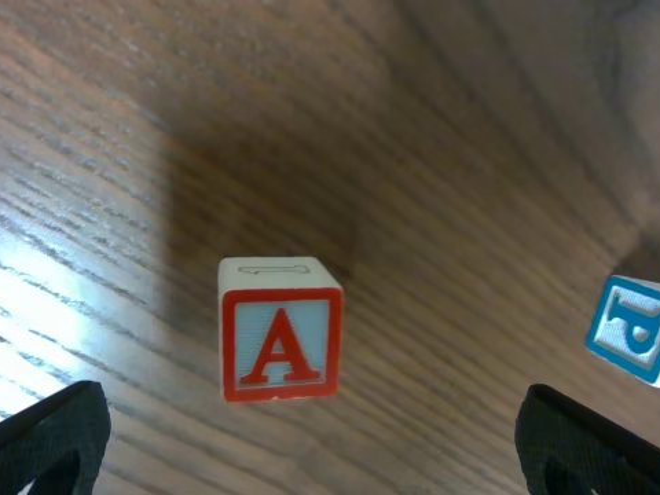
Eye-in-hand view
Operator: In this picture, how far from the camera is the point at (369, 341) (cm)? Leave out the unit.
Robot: 15.2
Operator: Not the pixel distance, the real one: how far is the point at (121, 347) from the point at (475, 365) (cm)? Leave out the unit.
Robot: 12.1
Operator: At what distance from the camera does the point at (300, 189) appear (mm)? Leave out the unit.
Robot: 135
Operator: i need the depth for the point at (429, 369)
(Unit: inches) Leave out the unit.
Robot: 6.3
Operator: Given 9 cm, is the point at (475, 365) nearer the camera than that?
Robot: No.
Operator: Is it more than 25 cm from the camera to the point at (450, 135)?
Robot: No.
